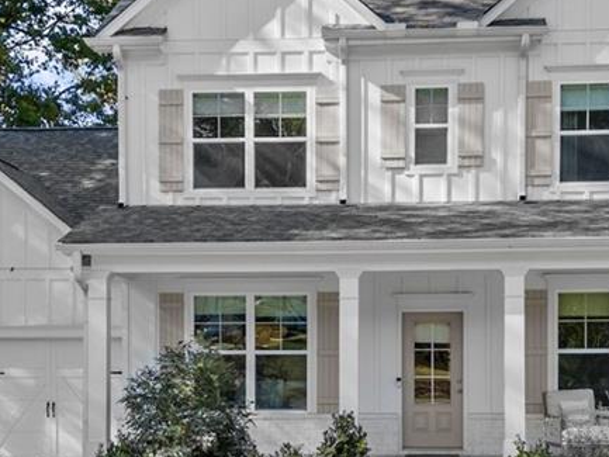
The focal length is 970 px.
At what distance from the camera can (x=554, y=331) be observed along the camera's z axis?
540 inches

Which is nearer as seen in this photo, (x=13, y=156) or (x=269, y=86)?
(x=269, y=86)

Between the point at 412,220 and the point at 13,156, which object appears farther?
the point at 13,156

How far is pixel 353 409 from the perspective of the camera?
12.5 meters

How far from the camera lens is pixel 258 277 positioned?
14255 millimetres

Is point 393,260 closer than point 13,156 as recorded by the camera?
Yes

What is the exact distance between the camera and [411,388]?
14161 mm

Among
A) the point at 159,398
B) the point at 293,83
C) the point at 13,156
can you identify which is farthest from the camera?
the point at 13,156

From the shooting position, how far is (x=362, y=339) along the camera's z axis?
46.3ft

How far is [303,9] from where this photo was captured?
1457 centimetres

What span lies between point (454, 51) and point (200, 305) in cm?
532

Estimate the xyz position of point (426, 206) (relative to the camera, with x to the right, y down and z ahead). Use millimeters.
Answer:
(1779, -319, 14034)

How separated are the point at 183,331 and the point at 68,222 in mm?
3229

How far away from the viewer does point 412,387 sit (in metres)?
14.2

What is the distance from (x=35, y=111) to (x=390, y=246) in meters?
16.0

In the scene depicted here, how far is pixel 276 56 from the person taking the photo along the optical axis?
47.7ft

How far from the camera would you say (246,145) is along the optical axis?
14568 mm

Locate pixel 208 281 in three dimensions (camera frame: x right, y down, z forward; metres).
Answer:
(-1.41, 0.80, 14.38)

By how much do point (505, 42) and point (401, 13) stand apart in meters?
1.67

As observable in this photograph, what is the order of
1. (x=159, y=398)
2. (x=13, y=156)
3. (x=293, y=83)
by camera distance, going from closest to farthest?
(x=159, y=398)
(x=293, y=83)
(x=13, y=156)

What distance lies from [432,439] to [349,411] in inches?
86.8

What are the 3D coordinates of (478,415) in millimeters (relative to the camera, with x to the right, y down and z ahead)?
(2514, 2696, 13768)

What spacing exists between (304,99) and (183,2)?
2.33 m
